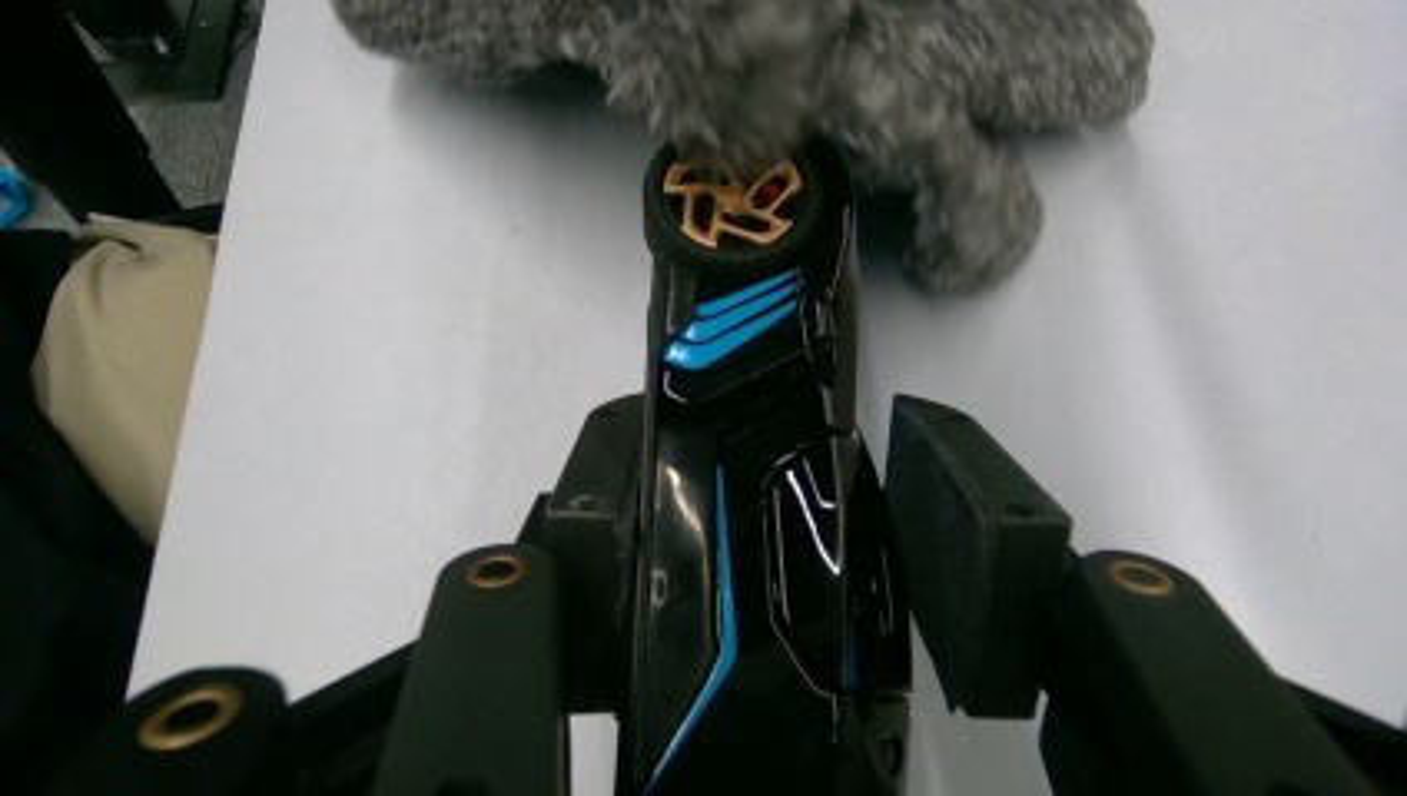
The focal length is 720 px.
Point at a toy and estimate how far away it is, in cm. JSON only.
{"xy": [685, 61], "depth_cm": 8.9}
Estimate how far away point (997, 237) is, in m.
0.147
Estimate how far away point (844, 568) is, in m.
0.077
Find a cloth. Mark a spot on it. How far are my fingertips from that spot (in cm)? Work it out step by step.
Where the fingertips would meet: at (760, 440), depth ≈ 11.2 cm
Cloth: at (114, 359), depth ≈ 25.2 cm
Forward = object depth - fingertip depth = 25.2 - 11.2 = 14.0 cm
Right of the fingertips ≈ -21.6 cm
Down from the fingertips ≈ -2.0 cm
Total distance = √(forward² + right² + down²) = √(14.0² + (-21.6)² + (-2.0)²) = 25.8 cm
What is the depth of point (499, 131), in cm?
17.5
